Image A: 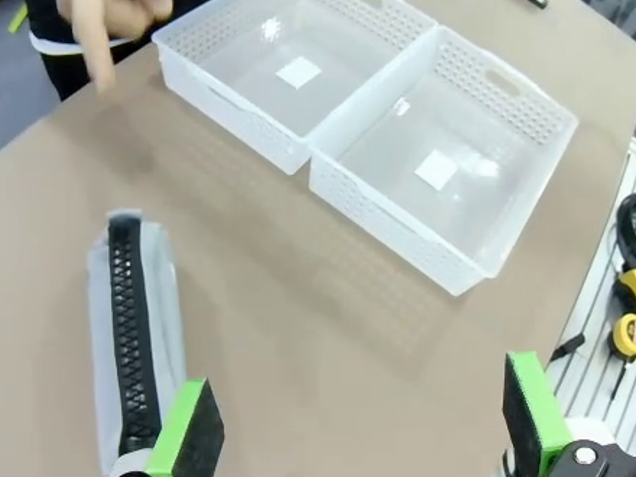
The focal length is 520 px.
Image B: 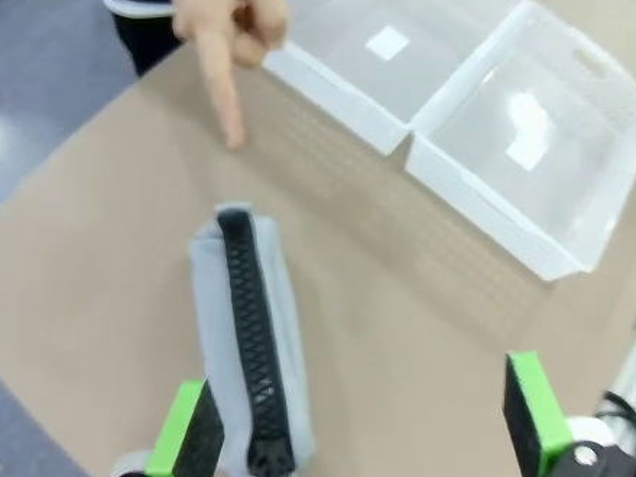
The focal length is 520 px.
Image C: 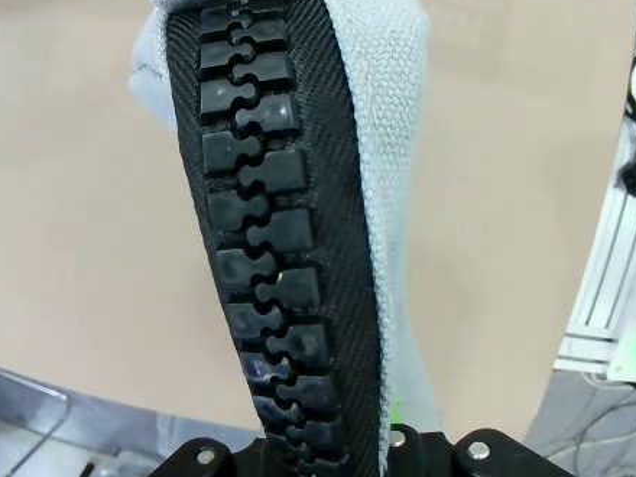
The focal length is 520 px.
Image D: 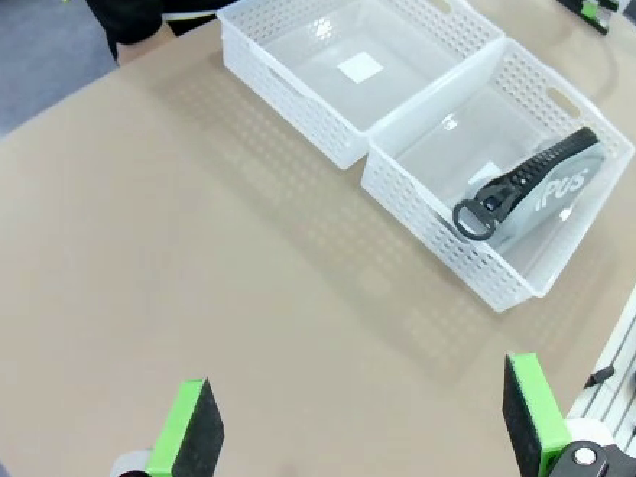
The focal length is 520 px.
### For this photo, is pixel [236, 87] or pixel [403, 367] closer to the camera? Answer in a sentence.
Pixel [403, 367] is in front.

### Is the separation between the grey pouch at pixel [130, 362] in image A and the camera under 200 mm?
no

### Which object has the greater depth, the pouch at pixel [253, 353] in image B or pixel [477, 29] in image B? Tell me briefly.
pixel [477, 29] in image B

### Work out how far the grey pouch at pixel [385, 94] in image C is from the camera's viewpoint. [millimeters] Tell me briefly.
Estimated at 83 mm.

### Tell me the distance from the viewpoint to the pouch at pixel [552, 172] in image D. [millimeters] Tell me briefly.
About 478 mm.

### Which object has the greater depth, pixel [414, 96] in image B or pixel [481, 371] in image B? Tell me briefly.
Farther: pixel [414, 96] in image B

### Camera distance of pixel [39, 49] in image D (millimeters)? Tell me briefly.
Somewhere near 1705 mm.

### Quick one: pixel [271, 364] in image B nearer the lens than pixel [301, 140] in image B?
yes

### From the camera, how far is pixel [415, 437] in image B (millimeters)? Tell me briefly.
Roughly 442 mm from the viewpoint.

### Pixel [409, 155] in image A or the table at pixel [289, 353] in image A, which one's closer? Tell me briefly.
The table at pixel [289, 353] in image A.

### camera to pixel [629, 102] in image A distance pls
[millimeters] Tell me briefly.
Approximately 767 mm.

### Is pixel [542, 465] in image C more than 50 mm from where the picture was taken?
yes

